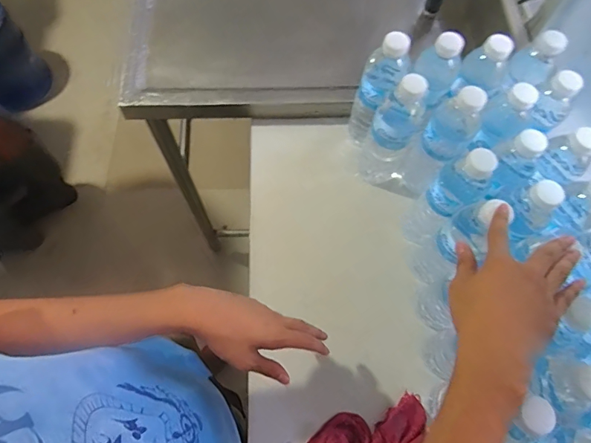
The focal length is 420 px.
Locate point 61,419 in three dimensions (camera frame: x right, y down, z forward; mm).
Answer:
(-143, 121, 254)

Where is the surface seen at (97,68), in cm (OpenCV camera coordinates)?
(-87.7, -67.8, 182.0)

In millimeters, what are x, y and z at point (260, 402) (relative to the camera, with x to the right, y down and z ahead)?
(-47, 242, 563)

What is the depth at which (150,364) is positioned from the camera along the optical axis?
440mm

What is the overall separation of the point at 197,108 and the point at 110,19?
63.38 inches

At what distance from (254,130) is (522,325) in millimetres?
522

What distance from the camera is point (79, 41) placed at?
1.936m

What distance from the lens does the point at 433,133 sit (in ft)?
1.849

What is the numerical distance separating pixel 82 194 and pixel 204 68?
1.160 meters

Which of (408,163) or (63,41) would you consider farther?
(63,41)

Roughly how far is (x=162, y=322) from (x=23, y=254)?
4.975 ft

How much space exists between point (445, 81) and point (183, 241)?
4.176 feet

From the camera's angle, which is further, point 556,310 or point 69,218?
point 69,218

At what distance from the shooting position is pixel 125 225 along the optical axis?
1657 millimetres

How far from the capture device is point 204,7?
2.622ft

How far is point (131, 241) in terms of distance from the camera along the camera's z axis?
1.658 metres

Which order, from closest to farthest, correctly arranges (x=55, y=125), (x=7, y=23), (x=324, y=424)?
(x=324, y=424) < (x=7, y=23) < (x=55, y=125)

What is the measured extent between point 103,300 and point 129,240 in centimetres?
134.1

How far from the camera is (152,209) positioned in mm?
1648

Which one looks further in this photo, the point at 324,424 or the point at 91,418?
the point at 324,424

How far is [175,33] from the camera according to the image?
75.2cm

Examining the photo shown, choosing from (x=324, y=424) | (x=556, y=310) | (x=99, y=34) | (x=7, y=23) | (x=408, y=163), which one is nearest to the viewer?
(x=556, y=310)

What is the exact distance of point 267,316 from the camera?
18.06 inches
